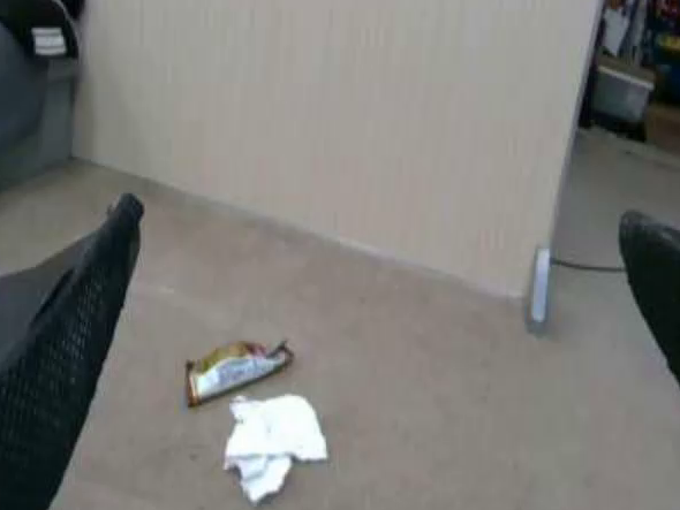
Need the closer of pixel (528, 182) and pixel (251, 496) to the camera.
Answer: Pixel (251, 496).
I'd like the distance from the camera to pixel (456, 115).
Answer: 1272 mm.
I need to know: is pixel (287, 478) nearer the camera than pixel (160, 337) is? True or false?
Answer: True.
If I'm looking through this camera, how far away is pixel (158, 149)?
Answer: 1445 mm.
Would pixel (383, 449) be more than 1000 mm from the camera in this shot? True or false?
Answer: False.
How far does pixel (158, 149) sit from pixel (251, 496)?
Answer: 940 mm.
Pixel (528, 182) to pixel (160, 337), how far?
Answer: 826 mm.
